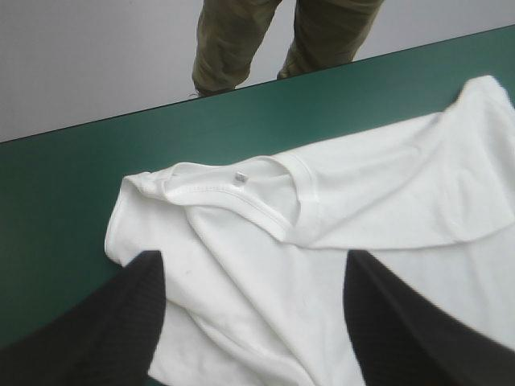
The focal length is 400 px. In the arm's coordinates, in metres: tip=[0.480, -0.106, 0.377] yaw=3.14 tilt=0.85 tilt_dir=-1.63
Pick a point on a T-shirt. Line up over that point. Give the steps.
T-shirt: at (379, 208)
Where the gripper would land: (241, 351)
Error right in the image ≈ 0.158 m
Error up in the image ≈ 0.142 m
Image right, in the arm's axes = (cos(yaw), sin(yaw)) = (cos(3.14), sin(3.14)) = (-1.000, 0.002)
Image up, in the arm's axes = (-sin(yaw), cos(yaw)) = (-0.002, -1.000)
Move = error right × image right + error up × image up = 0.158 × (-1.000, 0.002) + 0.142 × (-0.002, -1.000) = (-0.158, -0.142) m
New position = tip + move = (0.480, -0.106) + (-0.158, -0.142) = (0.322, -0.248) m
Distance to move = √((-0.158)² + (-0.142)²) = 0.212 m
Lined up already (within 0.02 m)? 0.212 ≥ 0.02, so no
